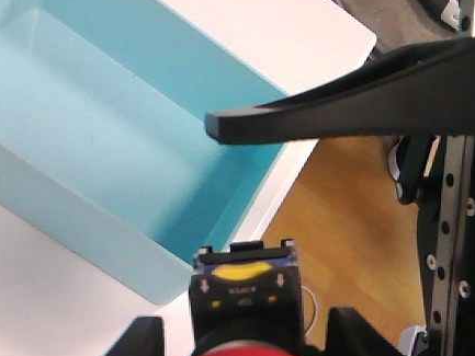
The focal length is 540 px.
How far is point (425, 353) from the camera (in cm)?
19.0
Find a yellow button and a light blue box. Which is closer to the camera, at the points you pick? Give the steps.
Yellow button: pixel (241, 271), depth ≈ 13.7 cm
Light blue box: pixel (64, 92), depth ≈ 55.9 cm
Comparison: 13.7 < 55.9
Closer: yellow button
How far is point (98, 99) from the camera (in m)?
0.574
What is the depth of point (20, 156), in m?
0.399
